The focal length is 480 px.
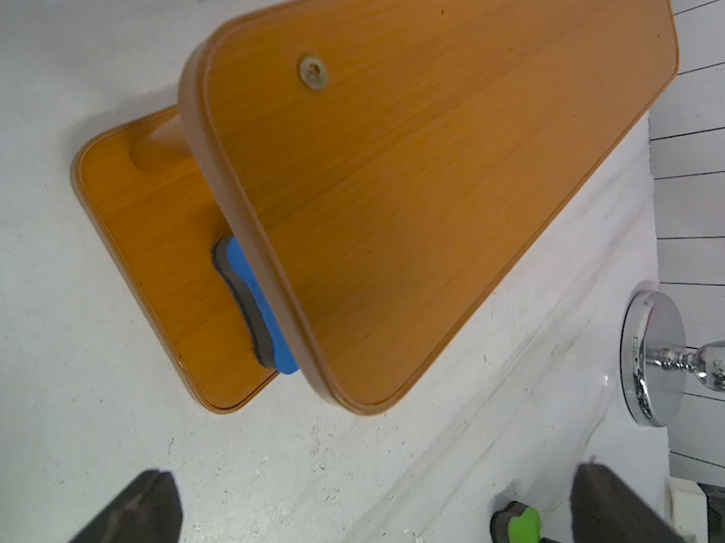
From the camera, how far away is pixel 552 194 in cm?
18.3

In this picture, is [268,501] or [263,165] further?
[268,501]

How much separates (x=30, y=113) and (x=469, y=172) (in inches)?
7.01

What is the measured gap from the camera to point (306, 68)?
0.11 meters

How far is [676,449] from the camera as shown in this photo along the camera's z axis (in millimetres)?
708

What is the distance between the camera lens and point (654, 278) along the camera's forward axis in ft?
2.09

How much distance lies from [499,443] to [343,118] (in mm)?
357

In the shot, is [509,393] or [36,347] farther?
[509,393]

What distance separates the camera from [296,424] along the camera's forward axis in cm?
28.2

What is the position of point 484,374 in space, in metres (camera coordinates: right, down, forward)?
(0.098, 0.074, 0.397)

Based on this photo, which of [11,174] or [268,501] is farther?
[268,501]

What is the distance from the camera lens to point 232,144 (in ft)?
0.32

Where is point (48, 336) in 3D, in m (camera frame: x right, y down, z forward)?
(-0.129, 0.024, 0.201)

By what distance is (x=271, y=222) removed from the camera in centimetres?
10.5

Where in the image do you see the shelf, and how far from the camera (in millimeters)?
(431,155), 137 millimeters

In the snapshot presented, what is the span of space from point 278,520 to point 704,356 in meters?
0.50

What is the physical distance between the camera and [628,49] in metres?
0.23

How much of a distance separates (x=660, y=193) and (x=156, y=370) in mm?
721
